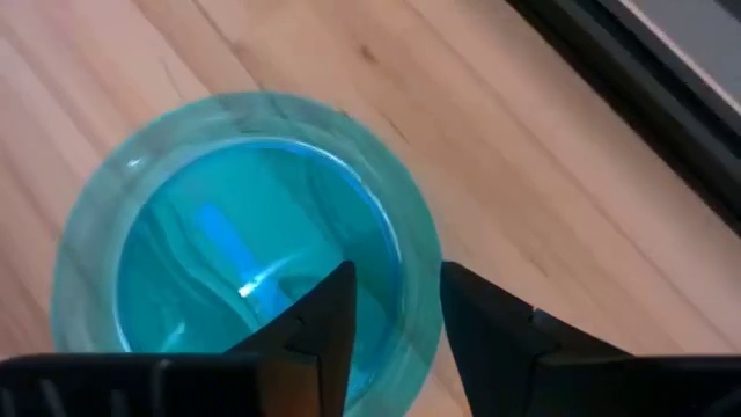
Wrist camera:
**How far are the pincers' tips from the small round cyan plastic plate at pixel column 232, row 232? I need it in cm. No need to be exact.**
9 centimeters.

